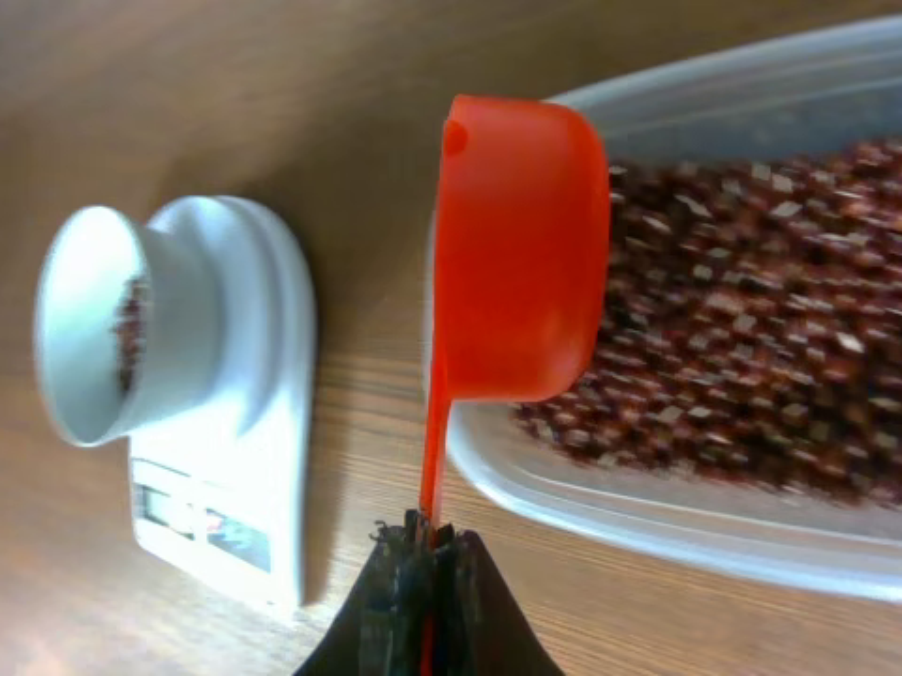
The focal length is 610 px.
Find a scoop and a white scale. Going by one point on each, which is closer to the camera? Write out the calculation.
Scoop: at (525, 184), depth ≈ 9.8 cm
White scale: at (218, 457), depth ≈ 33.8 cm
Depths: 9.8 < 33.8
Answer: scoop
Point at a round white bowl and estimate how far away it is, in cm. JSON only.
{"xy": [106, 252], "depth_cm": 33.6}
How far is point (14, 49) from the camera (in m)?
0.632
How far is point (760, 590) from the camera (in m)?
0.197
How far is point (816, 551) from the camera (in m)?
0.127
